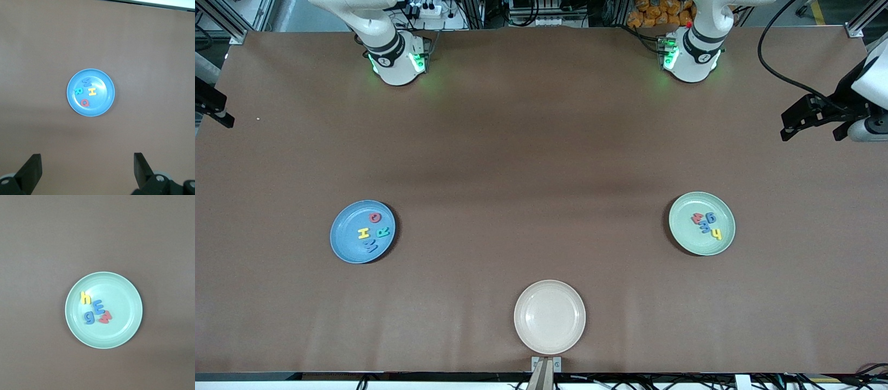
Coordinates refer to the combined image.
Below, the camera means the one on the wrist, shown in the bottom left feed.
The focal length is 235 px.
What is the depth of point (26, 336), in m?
0.64
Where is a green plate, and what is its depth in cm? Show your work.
Position in the image: (122, 304)
Endpoints: (64, 310), (142, 310)
Size in the image = 142 - 64 = 78 px
Real size: about 20.2 cm
Depth = focal length * real size / size in the image = 235 * 20.2 / 78 = 60.9 cm
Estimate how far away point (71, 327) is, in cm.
61.4
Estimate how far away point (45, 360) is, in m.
0.65
